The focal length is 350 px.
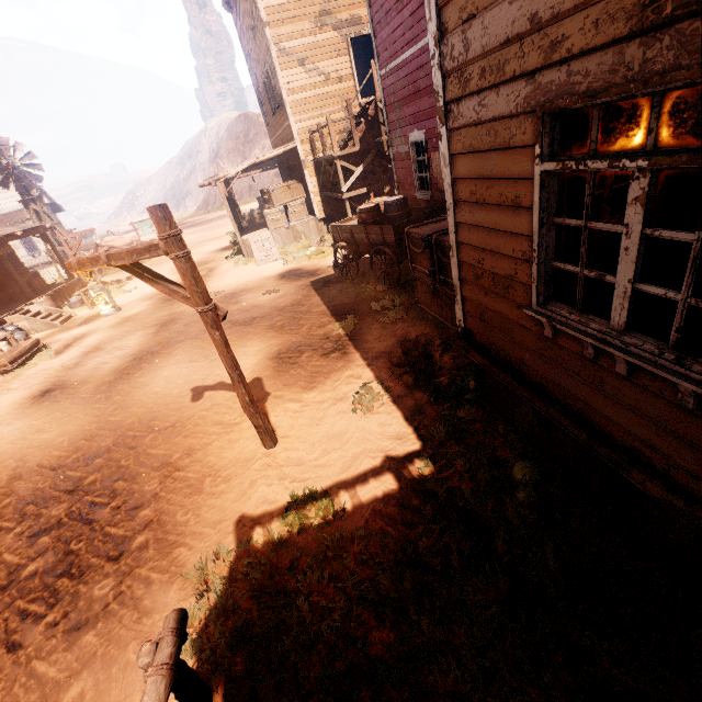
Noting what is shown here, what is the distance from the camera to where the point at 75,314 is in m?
15.4

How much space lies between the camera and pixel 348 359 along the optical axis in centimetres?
679

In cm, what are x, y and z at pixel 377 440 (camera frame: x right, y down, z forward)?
(36, 121, 475)

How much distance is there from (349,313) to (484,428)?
4.91 metres

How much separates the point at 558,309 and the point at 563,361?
0.45 m

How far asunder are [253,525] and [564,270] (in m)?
4.08

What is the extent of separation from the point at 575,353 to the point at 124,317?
14784 millimetres

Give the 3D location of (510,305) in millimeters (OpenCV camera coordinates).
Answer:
(1534, -437, 3373)

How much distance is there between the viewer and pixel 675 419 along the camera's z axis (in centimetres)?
218

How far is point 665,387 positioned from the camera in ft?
7.12

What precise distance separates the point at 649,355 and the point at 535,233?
1153mm

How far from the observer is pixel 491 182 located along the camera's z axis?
303cm

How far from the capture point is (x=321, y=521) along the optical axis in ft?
12.8

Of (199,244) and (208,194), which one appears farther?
(208,194)

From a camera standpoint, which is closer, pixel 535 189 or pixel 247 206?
pixel 535 189

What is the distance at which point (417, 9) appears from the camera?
25.3 feet

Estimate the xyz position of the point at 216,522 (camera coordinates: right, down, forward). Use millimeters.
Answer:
(-1624, 2075, 4242)

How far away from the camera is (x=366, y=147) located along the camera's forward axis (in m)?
12.8

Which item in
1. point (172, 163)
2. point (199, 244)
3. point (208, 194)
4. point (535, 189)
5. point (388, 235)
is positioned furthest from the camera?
point (172, 163)

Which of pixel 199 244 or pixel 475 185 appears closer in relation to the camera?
pixel 475 185

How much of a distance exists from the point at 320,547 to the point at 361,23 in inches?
738

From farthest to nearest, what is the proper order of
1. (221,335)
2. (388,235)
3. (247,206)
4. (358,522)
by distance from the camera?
(247,206) → (388,235) → (221,335) → (358,522)

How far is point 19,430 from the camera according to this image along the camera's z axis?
751 centimetres
